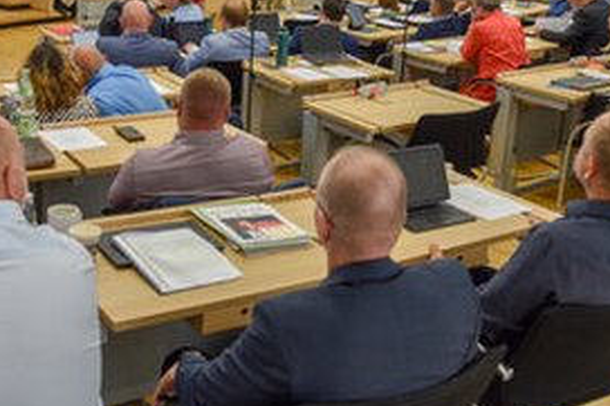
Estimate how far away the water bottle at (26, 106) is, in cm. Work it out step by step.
Endpoints: (22, 67), (36, 136)
Physical size ≈ 33.6 cm
Size in pixels = √((36 − 22)² + (136 − 67)²) = 70 px
Focal length ≈ 1010 px
Distance = focal length × physical size ÷ size in pixels = 1010 × 33.6 ÷ 70 = 484.8 cm
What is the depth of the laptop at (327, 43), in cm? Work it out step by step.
Endpoints: (300, 43), (344, 43)
Physical size ≈ 32.0 cm
Size in pixels = 344 − 300 = 44 px
Distance = focal length × physical size ÷ size in pixels = 1010 × 32.0 ÷ 44 = 734.5 cm
